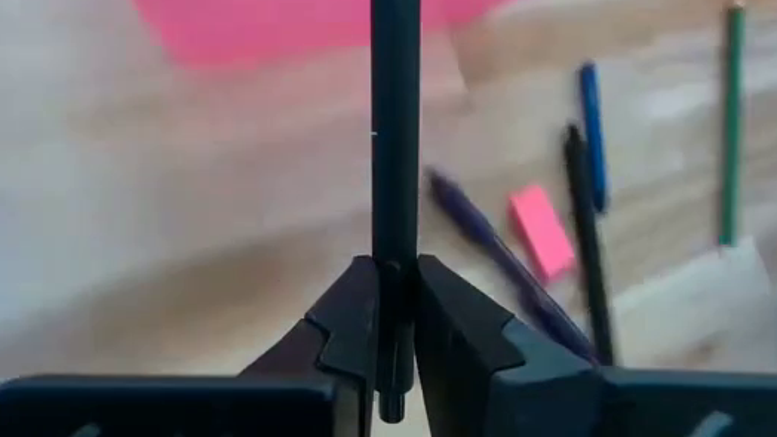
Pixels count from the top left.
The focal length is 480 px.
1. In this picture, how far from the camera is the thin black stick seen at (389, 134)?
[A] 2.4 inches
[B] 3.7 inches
[B]
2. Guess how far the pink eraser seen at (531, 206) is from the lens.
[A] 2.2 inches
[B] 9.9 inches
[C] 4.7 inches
[B]
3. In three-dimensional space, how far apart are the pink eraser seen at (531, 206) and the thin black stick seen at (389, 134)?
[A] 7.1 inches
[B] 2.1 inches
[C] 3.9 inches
[A]
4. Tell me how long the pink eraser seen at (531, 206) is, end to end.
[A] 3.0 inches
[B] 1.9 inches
[B]
